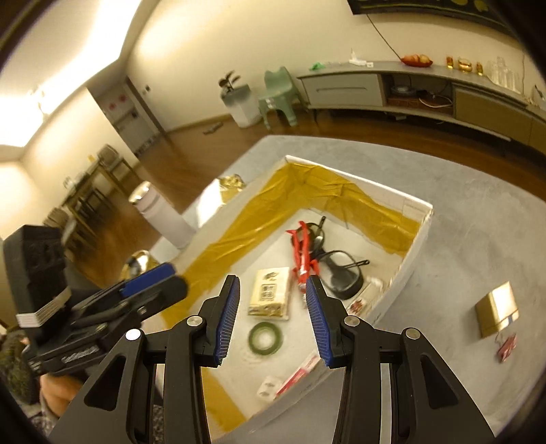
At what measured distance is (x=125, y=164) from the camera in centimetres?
336.8

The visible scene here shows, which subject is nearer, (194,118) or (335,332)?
(335,332)

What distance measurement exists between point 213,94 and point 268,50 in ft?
4.103

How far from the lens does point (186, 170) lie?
83.21 inches

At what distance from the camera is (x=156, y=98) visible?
3333 millimetres

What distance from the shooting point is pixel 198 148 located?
7.893 ft

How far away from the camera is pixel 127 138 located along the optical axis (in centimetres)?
404.8

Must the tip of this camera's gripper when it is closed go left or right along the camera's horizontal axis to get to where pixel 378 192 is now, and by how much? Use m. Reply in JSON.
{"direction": "right", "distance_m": 0.116}

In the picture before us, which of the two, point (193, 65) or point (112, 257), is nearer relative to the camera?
point (112, 257)

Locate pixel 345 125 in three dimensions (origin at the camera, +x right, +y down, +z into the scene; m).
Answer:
(0.584, -0.780, 1.425)

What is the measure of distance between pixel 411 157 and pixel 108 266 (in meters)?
2.393

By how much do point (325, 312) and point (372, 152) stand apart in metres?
0.443

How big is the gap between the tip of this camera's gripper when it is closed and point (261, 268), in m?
0.216

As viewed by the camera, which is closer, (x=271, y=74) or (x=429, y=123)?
(x=429, y=123)

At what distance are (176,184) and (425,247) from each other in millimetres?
2160

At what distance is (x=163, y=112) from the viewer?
3.655 m

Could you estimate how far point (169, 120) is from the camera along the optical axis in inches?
150.40

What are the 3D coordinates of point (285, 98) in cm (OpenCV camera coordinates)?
(12.4, -107.3, 154.7)

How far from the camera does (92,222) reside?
2.859m

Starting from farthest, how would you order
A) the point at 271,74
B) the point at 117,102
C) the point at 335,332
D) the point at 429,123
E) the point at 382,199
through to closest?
the point at 117,102, the point at 271,74, the point at 429,123, the point at 382,199, the point at 335,332

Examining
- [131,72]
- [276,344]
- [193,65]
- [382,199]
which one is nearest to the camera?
[382,199]

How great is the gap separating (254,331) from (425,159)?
46.0cm

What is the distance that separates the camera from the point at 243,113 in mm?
2019

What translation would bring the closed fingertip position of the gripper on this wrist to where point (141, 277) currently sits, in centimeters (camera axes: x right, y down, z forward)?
(-12.5, 1.3, 4.1)

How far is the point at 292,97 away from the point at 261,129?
1.616 feet

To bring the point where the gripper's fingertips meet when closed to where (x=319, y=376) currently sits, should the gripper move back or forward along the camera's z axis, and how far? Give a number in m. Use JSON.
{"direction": "forward", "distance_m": 0.030}

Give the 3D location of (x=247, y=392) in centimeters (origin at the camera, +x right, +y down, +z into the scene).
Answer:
(-3.1, 22.3, 21.5)
